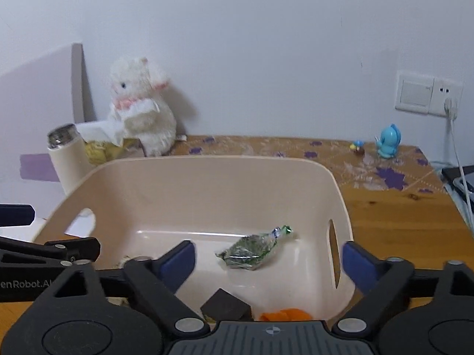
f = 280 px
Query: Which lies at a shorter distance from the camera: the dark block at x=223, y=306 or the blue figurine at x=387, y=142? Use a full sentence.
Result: For the dark block at x=223, y=306 versus the blue figurine at x=387, y=142, closer to the camera is the dark block.
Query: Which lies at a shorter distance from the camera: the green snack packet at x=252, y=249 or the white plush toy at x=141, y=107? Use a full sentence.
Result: For the green snack packet at x=252, y=249 versus the white plush toy at x=141, y=107, closer to the camera is the green snack packet.
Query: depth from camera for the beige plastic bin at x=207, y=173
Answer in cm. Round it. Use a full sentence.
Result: The beige plastic bin at x=207, y=173 appears at a camera distance of 33 cm.
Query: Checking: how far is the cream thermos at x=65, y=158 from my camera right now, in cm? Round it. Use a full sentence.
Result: Relative to the camera, the cream thermos at x=65, y=158 sits at a depth of 35 cm.
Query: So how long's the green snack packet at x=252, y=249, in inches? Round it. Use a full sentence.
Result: The physical length of the green snack packet at x=252, y=249 comes to roughly 3 in.
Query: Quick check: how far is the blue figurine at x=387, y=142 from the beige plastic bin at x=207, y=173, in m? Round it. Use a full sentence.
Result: A straight line from the blue figurine at x=387, y=142 to the beige plastic bin at x=207, y=173 would be 0.39 m long.
